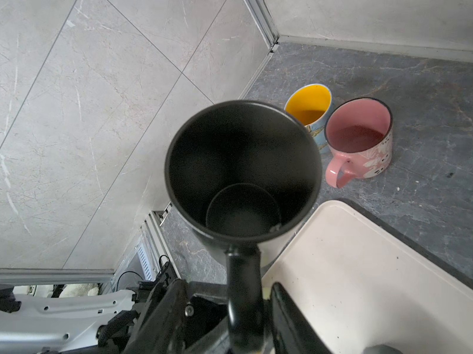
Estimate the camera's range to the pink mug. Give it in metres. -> I'd estimate 0.338 m.
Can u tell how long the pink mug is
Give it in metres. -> 0.128 m, roughly.
